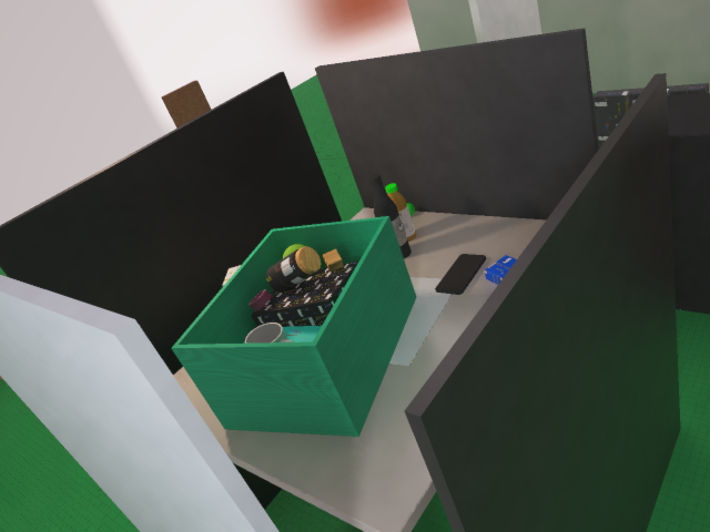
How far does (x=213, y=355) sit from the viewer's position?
102.4 cm

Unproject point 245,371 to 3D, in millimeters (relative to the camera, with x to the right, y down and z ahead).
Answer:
(-190, 186, 1022)

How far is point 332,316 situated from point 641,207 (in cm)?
60.8

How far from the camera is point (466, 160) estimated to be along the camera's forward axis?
1.477 metres

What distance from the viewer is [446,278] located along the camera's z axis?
1327 mm

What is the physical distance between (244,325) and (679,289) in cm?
149.3

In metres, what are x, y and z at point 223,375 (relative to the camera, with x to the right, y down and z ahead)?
(-0.235, 0.196, 1.050)

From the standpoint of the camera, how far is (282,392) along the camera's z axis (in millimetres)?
1023

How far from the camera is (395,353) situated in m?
1.181

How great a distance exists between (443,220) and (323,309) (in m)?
0.595

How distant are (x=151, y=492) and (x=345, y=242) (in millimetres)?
626

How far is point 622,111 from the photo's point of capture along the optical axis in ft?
8.091

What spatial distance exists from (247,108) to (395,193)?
0.491m

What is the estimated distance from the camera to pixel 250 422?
1.116m

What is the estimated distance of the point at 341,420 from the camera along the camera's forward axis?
1014 mm

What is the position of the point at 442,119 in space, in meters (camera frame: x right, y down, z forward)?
(0.222, -0.375, 1.449)

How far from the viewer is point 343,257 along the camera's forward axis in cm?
131.3

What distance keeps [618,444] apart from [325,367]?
61.6 cm
